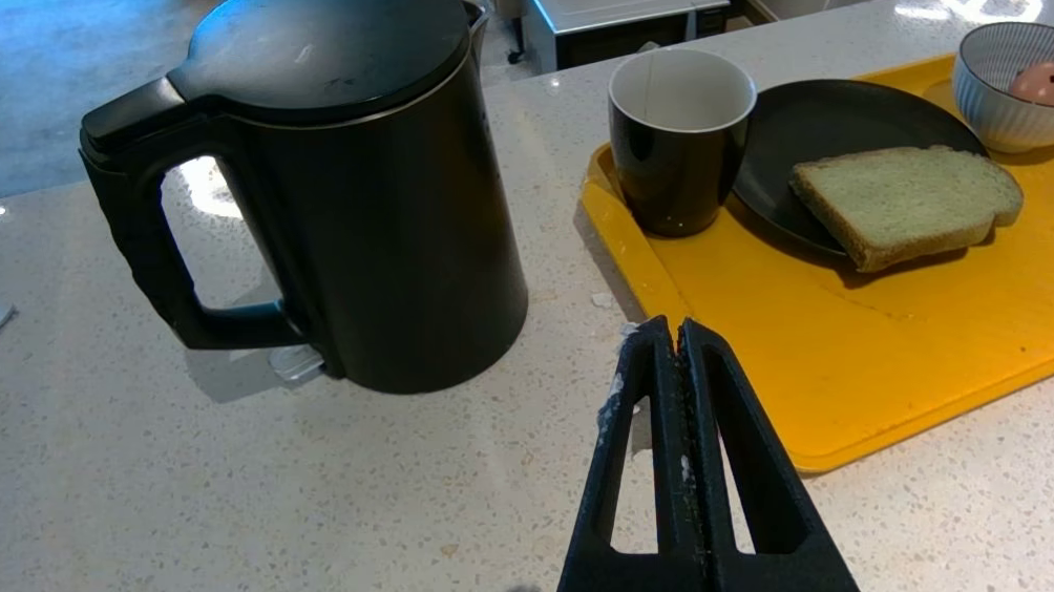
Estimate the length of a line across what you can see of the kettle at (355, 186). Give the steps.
Actual size ~ 16.6 cm
Opposite edges: (109, 225), (495, 164)
Size in the image = sqrt((495 - 109)**2 + (225 - 164)**2) = 391 px
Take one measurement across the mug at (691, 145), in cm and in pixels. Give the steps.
Actual size ~ 8.3 cm
Opposite edges: (611, 127), (742, 157)
Size in the image = sqrt((742 - 611)**2 + (157 - 127)**2) = 134 px
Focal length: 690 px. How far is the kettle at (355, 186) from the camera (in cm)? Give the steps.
Distance = focal length * actual size / size in the image = 690 * 16.6 / 391 = 29.3 cm
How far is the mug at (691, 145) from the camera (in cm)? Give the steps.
Distance = focal length * actual size / size in the image = 690 * 8.3 / 134 = 42.7 cm
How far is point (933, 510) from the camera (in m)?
0.37
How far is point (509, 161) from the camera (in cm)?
52.9
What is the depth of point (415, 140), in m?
0.28
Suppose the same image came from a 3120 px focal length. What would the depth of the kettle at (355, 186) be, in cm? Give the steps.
Distance = focal length * actual size / size in the image = 3120 * 16.6 / 391 = 132.5 cm
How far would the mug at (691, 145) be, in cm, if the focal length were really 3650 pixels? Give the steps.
Distance = focal length * actual size / size in the image = 3650 * 8.3 / 134 = 226.1 cm
